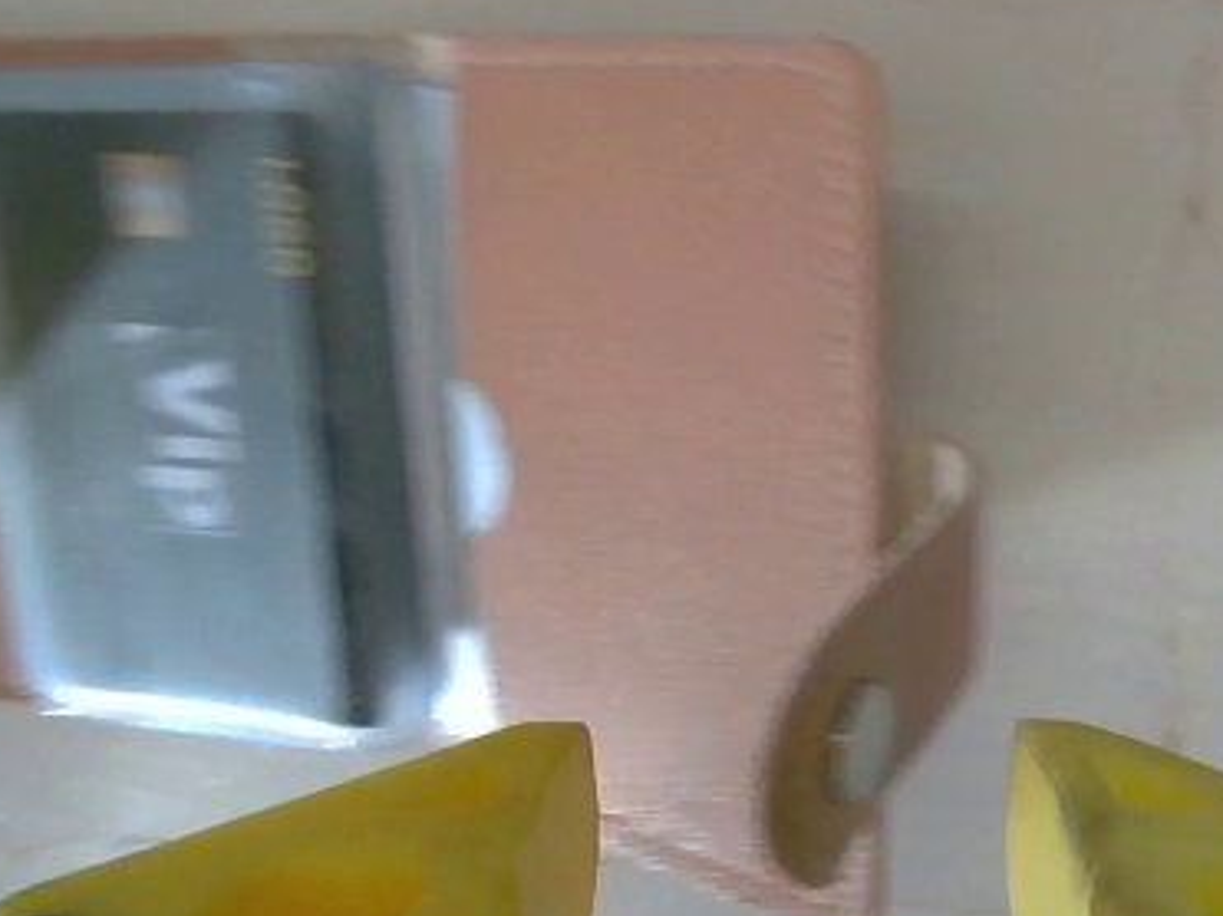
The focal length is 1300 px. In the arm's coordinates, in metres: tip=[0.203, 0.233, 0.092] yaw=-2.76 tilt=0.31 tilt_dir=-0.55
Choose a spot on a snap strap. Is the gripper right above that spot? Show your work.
Snap strap: pixel (894, 673)
Where the gripper would land: (914, 456)
Gap right in the picture ≈ 0.000 m
Gap up in the picture ≈ -0.018 m
Picture right, in the arm's axes = (cos(yaw), sin(yaw)) = (cos(-2.76), sin(-2.76)) = (-0.928, -0.372)
Picture up, in the arm's axes = (-sin(yaw), cos(yaw)) = (0.372, -0.928)
Move = gap right · picture right + gap up · picture up = 0.000 · (-0.928, -0.372) + (-0.018) · (0.372, -0.928) = (-0.007, 0.017) m
Target = tip + move = (0.203, 0.233) + (-0.007, 0.017) = (0.196, 0.250) m
Distance to move = √((-0.007)² + 0.017²) = 0.018 m
Lined up (within 0.02 m)? 0.018 < 0.02, so yes
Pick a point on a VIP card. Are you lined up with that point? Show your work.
VIP card: pixel (182, 413)
Where the gripper would land: (914, 456)
Gap right in the picture ≈ -0.099 m
Gap up in the picture ≈ 0.003 m
Picture right, in the arm's axes = (cos(yaw), sin(yaw)) = (cos(-2.76), sin(-2.76)) = (-0.928, -0.372)
Picture up, in the arm's axes = (-sin(yaw), cos(yaw)) = (0.372, -0.928)
Move = gap right · picture right + gap up · picture up = -0.099 · (-0.928, -0.372) + 0.003 · (0.372, -0.928) = (0.093, 0.034) m
Target = tip + move = (0.203, 0.233) + (0.093, 0.034) = (0.296, 0.267) m
Distance to move = √(0.093² + 0.034²) = 0.099 m
Lined up (within 0.02 m)? 0.099 ≥ 0.02, so no
